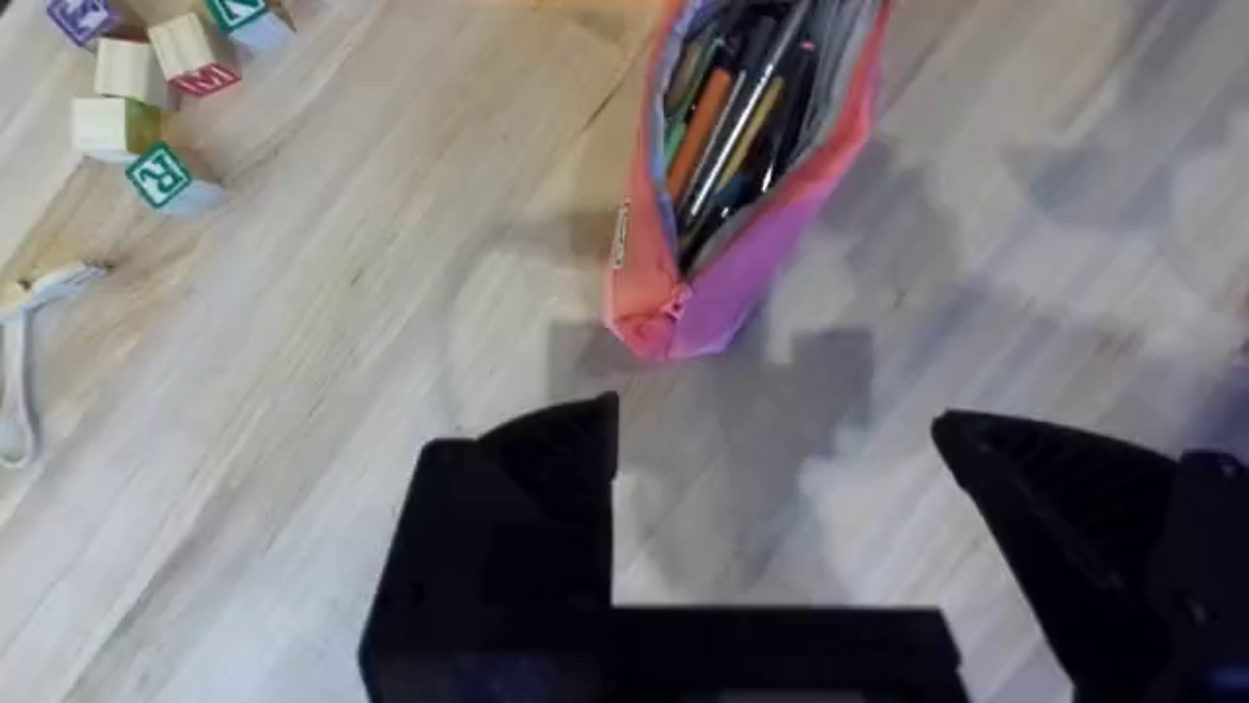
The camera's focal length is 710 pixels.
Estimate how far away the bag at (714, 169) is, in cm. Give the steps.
Real size: about 10.1 cm
Opposite edges: (633, 154), (831, 191)
Apparent size = sqrt((831 - 633)^2 + (191 - 154)^2) = 201 px
Depth = focal length * real size / apparent size = 710 * 10.1 / 201 = 35.7 cm
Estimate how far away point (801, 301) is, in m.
0.424
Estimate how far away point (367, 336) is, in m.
0.429
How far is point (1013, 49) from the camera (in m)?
0.414
